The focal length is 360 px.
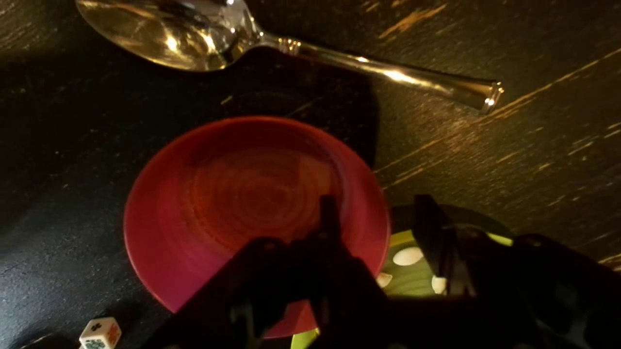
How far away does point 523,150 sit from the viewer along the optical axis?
20.1 centimetres

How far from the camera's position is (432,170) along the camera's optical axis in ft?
0.668

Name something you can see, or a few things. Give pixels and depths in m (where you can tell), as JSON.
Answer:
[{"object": "green bowl", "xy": [410, 283], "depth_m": 0.237}, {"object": "pink bowl", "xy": [160, 232]}, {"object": "die", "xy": [100, 334], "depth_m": 0.224}, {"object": "metal spoon", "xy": [388, 72], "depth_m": 0.174}]

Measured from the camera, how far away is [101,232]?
0.210m

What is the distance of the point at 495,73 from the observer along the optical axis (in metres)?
0.180

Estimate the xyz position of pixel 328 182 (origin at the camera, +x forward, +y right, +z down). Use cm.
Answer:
(17.8, 0.8, 0.3)

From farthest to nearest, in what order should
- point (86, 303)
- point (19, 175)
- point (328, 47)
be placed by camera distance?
point (86, 303) → point (19, 175) → point (328, 47)

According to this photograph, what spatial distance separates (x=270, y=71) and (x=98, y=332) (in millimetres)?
197

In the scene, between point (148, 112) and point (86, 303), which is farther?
point (86, 303)

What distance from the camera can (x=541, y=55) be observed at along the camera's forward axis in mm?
178

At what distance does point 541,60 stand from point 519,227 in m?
0.103

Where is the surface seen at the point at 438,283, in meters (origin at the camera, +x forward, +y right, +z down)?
(0.233, 0.082, 0.070)

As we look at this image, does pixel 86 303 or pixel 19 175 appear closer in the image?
pixel 19 175

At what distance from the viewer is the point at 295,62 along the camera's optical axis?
173mm

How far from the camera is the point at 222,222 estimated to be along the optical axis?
185mm

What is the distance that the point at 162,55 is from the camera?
0.157m

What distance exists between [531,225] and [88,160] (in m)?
0.262

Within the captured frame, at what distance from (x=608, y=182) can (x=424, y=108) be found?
12.7cm
